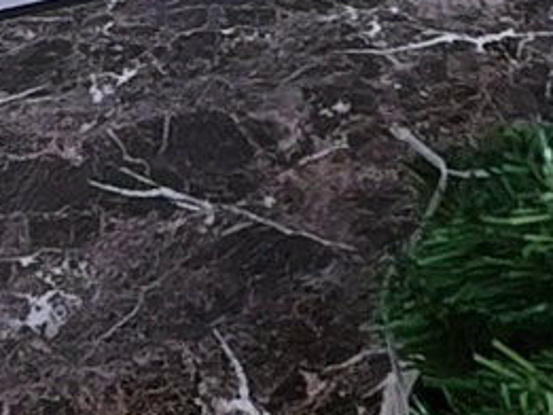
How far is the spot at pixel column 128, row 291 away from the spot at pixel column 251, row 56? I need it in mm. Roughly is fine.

222mm

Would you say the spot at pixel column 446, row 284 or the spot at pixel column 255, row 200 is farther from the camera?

the spot at pixel column 255, row 200

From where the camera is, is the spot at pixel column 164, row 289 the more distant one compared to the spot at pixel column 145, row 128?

nope

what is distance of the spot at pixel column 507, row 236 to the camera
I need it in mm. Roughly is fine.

194mm

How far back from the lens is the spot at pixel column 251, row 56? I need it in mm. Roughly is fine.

545mm

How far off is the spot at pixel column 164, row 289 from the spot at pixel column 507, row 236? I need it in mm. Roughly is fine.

256mm

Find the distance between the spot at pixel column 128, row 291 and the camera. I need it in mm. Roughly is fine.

408mm

